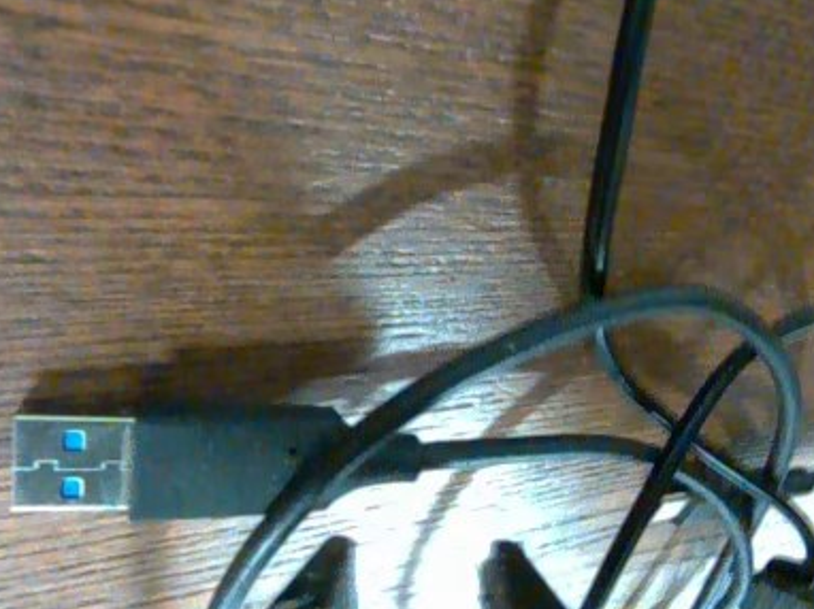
Check whether the black USB plug near (173,465) lies right of the TCP.
Answer: No
